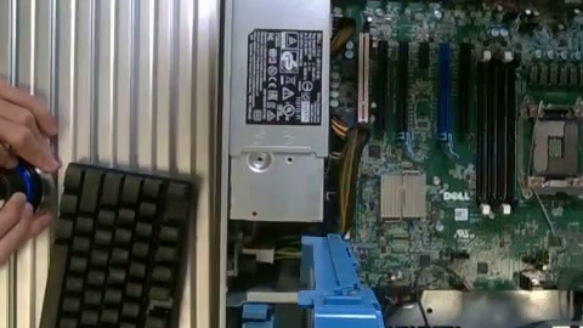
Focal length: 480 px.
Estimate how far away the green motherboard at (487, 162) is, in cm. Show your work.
True size ≈ 28.6 cm
Edge pixels: (487, 3), (487, 288)
Size in pixels = 288 - 3 = 285 px
Distance = focal length × true size / size in pixels = 480 × 28.6 / 285 = 48.2 cm
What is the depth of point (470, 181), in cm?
47.5
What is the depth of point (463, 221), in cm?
47.5
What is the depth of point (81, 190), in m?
0.456
